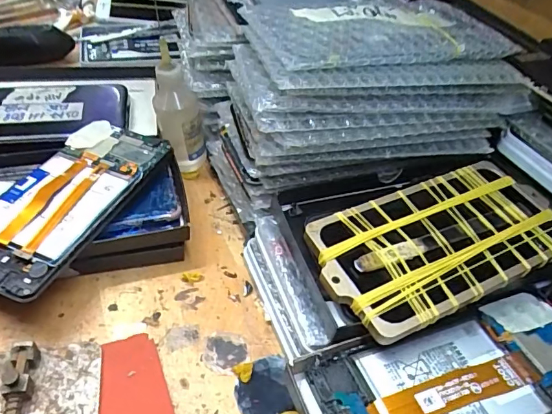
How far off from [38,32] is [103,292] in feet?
1.03

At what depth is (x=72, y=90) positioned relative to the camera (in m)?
0.38

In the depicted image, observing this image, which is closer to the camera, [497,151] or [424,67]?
[424,67]

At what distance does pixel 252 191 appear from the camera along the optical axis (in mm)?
299

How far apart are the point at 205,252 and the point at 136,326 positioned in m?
0.07

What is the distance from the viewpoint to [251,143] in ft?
0.94

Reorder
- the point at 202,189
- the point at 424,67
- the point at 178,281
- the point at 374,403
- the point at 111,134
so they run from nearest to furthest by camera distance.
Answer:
the point at 374,403, the point at 424,67, the point at 178,281, the point at 111,134, the point at 202,189

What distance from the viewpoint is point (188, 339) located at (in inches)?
10.84

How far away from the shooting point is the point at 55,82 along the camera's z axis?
0.38 meters

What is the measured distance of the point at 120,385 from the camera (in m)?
0.25

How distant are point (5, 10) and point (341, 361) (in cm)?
57.0

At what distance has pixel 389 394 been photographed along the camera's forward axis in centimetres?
22.4

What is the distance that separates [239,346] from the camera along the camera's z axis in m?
0.28

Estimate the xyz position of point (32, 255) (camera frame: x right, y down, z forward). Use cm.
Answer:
(-14.0, 2.8, 25.7)

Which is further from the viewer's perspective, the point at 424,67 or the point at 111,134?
the point at 111,134

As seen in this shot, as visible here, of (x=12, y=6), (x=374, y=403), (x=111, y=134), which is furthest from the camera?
(x=12, y=6)

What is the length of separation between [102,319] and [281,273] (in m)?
0.12

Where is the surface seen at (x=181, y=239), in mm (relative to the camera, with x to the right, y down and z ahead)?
(-63, 22, 302)

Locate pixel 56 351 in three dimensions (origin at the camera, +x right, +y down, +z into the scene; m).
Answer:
(-0.123, 0.081, 0.251)

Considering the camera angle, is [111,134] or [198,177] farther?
[198,177]

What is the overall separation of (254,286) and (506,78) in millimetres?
208

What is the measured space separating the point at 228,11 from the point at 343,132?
132 millimetres

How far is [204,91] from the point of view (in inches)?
13.80
